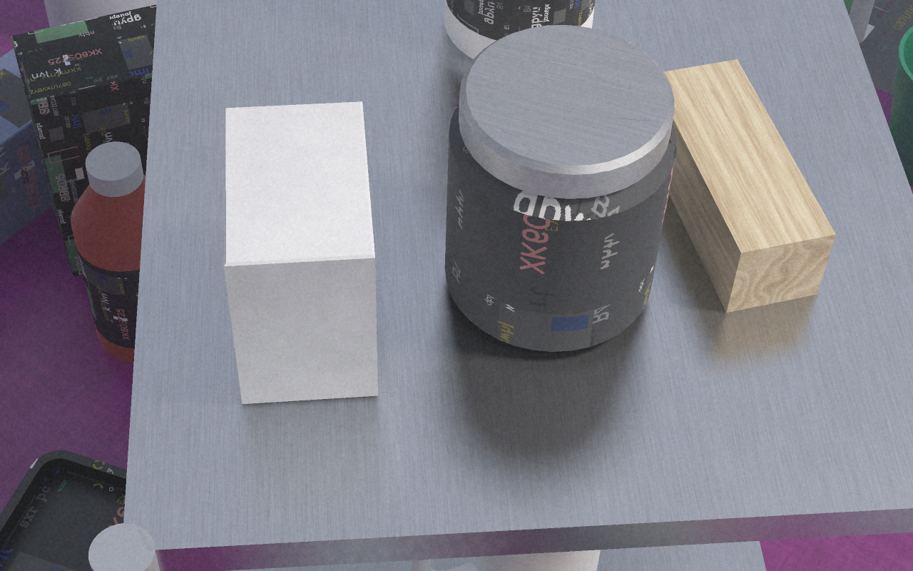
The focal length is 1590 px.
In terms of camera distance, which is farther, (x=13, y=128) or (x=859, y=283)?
(x=13, y=128)

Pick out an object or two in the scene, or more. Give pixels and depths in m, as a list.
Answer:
- jar [558,186]: 0.500 m

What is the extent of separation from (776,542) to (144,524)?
0.479 meters

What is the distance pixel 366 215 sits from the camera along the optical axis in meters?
0.506

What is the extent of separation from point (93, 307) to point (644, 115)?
521mm

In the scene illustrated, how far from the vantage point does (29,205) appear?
1030 mm

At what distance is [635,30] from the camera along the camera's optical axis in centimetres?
67.9

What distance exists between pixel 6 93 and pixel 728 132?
0.570 metres

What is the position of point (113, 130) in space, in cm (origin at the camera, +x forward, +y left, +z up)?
(93.1, 20.1, 9.0)

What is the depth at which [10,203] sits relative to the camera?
1013 mm

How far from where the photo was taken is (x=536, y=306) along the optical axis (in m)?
0.541

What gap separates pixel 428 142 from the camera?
0.633 meters

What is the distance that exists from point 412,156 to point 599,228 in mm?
136

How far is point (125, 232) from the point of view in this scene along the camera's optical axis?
0.887 metres

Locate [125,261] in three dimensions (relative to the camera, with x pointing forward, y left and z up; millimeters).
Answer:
(895, 186, 13)

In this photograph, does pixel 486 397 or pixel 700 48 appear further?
pixel 700 48

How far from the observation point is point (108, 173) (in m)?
0.870

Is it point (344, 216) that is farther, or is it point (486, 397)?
point (486, 397)
